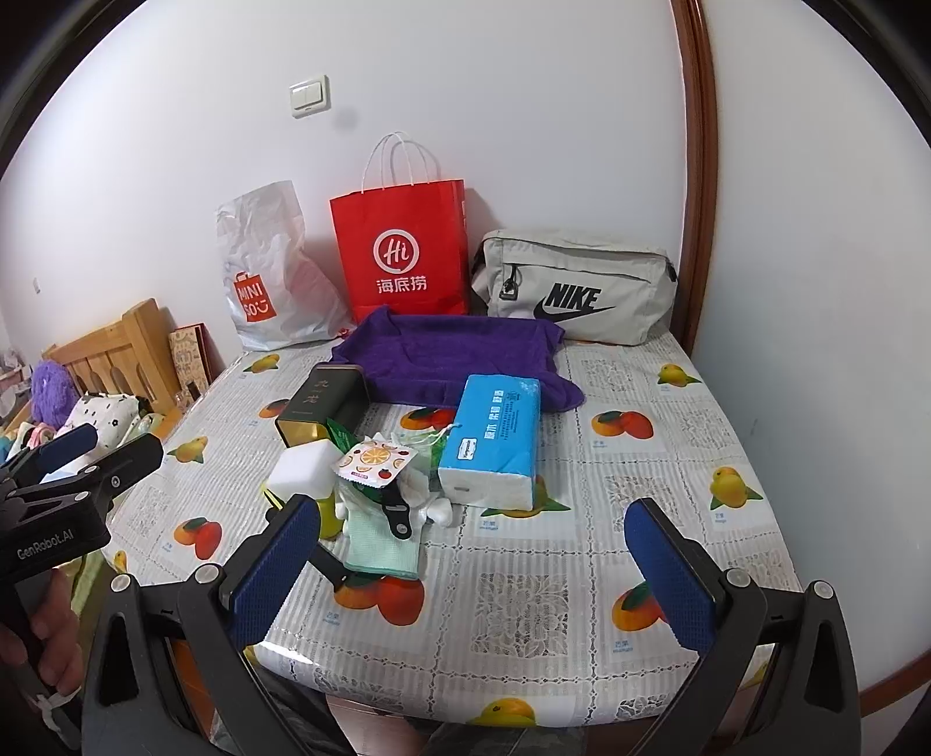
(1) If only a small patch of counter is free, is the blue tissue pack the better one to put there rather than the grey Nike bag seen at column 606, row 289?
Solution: yes
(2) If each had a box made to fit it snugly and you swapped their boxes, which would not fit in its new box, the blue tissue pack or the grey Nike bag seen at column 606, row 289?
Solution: the grey Nike bag
